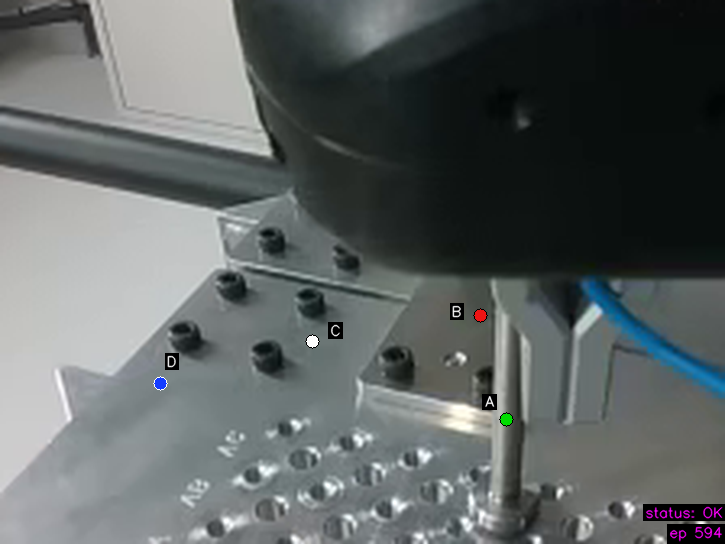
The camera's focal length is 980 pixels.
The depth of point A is 24 cm.
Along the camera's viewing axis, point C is 33 cm out.
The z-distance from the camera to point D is 32 cm.
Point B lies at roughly 33 cm from the camera.
